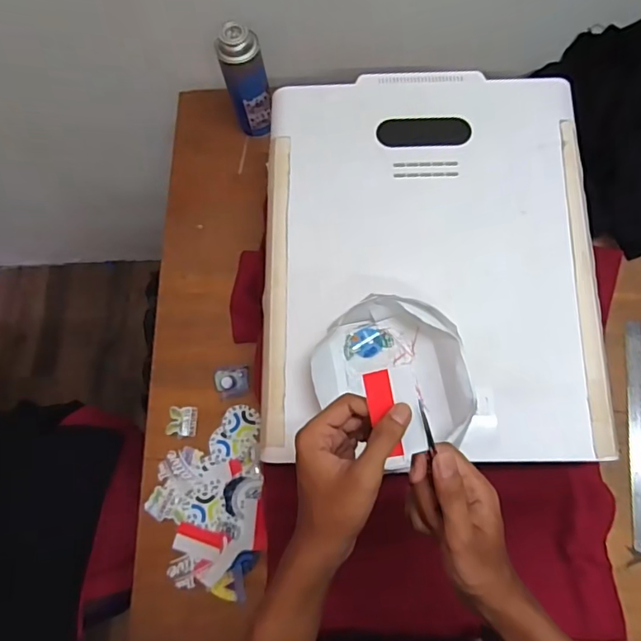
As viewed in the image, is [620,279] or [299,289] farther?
[620,279]

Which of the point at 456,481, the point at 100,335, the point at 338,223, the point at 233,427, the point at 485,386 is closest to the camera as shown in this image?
the point at 456,481

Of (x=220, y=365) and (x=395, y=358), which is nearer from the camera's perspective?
(x=395, y=358)

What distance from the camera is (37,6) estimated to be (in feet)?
4.262

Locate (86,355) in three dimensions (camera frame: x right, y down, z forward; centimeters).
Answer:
(-74.7, 11.6, 163.2)

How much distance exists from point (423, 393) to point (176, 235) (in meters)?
0.487

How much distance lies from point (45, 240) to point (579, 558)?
1694 mm

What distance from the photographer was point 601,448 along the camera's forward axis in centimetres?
53.7

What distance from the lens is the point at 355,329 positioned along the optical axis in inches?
23.21

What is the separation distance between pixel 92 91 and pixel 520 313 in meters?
1.319

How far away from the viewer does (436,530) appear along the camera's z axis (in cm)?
38.3

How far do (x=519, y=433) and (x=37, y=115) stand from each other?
4.907 feet

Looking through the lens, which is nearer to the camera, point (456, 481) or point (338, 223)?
point (456, 481)

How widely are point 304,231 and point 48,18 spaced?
114.1 cm

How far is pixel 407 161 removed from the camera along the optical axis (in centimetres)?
65.4

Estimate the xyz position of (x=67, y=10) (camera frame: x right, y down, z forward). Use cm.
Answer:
(-60.5, -74.1, 127.2)

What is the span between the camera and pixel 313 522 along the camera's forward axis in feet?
1.184

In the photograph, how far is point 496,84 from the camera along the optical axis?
68.4 centimetres

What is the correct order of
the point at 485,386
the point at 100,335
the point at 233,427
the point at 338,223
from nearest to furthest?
the point at 485,386 → the point at 338,223 → the point at 233,427 → the point at 100,335

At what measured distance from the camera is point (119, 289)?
1.673m

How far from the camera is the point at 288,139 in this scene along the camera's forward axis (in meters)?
0.674

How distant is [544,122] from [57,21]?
122.7 centimetres

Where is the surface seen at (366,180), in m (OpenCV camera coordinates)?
(0.060, -0.177, 0.645)
